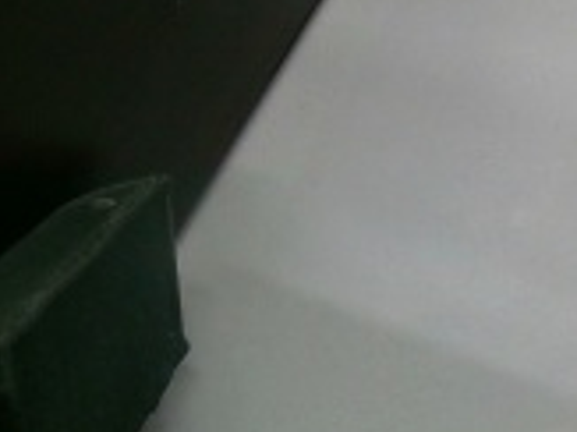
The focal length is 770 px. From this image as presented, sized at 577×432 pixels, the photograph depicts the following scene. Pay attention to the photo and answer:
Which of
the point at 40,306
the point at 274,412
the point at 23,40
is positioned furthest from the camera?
the point at 274,412

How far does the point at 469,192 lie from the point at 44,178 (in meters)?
0.08

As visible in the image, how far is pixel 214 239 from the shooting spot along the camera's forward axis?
0.15 meters

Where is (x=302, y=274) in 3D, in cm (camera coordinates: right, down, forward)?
(0.3, 1.1, 14.5)

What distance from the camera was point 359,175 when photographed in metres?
0.15

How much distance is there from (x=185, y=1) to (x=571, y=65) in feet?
0.25

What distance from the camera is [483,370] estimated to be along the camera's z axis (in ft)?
0.42

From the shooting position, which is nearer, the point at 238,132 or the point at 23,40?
the point at 23,40

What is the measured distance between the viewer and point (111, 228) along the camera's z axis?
85 mm

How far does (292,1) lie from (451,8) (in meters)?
0.04

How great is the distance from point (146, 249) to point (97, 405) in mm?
18

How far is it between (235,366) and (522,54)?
83 mm

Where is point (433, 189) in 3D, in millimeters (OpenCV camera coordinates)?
(28, -5, 145)

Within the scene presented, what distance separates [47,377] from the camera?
7.4 centimetres

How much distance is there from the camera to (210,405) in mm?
138

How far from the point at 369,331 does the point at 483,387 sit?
0.02 m

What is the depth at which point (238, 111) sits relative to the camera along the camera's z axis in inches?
6.20

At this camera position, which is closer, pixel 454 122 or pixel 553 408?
pixel 553 408

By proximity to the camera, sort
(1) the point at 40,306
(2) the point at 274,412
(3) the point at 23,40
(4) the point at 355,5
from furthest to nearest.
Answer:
(4) the point at 355,5, (2) the point at 274,412, (3) the point at 23,40, (1) the point at 40,306

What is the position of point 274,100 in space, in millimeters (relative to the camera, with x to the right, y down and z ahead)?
(-2, -24, 163)

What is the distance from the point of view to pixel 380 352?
0.13m

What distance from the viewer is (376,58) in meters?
0.16

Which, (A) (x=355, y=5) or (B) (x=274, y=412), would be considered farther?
(A) (x=355, y=5)
